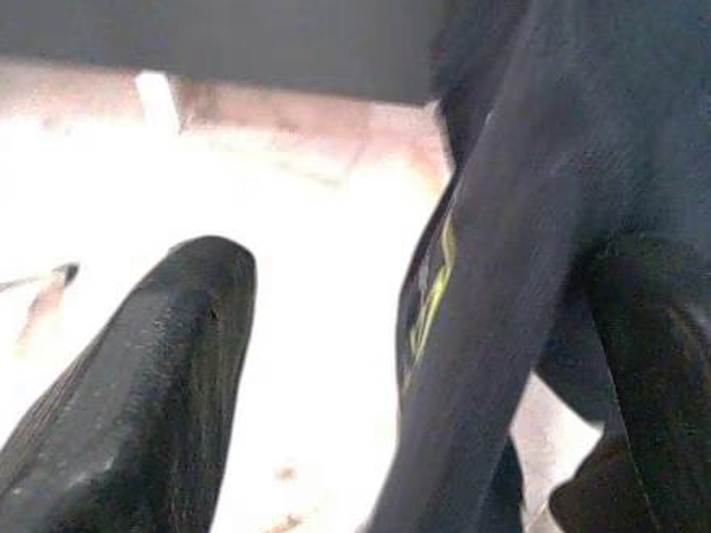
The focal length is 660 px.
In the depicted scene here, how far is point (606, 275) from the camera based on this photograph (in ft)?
0.280

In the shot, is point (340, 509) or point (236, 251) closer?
point (236, 251)

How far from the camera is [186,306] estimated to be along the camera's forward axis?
0.074 meters

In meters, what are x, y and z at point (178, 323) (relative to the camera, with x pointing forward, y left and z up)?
(0.071, 0.019, -0.006)

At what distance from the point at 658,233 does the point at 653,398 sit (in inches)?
1.15

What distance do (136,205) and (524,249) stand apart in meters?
0.884

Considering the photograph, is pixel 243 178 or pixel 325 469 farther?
pixel 243 178

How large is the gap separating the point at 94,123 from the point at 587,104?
3.259 feet

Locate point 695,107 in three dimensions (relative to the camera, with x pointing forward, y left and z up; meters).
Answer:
(0.098, -0.053, 0.025)

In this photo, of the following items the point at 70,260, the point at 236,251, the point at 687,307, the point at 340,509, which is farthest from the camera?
the point at 70,260

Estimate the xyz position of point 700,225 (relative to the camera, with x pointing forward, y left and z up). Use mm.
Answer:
(99, -54, 6)

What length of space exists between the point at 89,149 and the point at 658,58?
0.964 m

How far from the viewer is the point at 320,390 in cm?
79.6

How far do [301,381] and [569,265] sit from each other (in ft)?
2.402

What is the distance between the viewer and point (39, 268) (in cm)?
86.2

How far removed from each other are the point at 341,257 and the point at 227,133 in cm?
26.9

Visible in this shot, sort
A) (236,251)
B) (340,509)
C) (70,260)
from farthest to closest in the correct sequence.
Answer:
(70,260), (340,509), (236,251)

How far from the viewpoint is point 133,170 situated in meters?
0.933

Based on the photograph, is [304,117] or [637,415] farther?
[304,117]

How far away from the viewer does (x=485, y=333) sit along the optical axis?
8.6 centimetres

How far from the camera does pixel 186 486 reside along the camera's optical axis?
6.9cm

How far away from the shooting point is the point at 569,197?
0.087m

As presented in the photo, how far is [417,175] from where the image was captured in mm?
939
